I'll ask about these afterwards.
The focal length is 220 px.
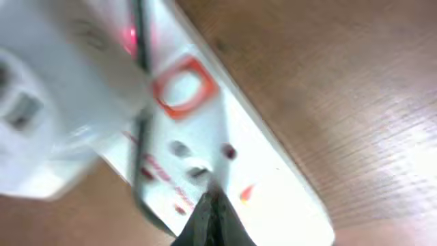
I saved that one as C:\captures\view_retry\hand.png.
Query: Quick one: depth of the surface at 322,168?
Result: ~10.8 centimeters
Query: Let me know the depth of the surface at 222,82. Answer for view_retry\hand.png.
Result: ~9.4 centimeters
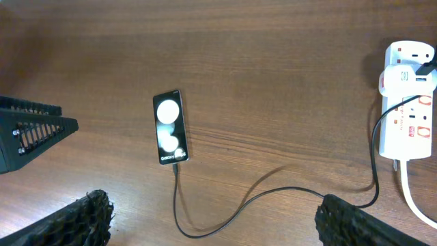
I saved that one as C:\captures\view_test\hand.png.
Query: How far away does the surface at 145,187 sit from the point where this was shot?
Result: ~49.6 centimeters
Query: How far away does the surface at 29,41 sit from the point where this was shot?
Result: ~71.4 centimeters
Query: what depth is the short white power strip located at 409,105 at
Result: ~36.6 centimeters
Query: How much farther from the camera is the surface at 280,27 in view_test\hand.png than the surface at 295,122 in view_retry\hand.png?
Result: 38.4 centimeters
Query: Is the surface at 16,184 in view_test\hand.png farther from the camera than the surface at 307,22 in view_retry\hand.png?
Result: yes
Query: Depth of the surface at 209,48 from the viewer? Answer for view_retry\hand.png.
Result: ~10.0 centimeters
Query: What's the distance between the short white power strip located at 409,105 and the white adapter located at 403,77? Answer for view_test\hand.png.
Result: ~5.3 centimeters
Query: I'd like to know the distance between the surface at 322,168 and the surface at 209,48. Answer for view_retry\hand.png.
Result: ~7.9 centimeters
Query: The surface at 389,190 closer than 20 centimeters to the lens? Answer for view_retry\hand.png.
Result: yes
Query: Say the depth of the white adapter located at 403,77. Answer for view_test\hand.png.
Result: ~34.9 centimeters
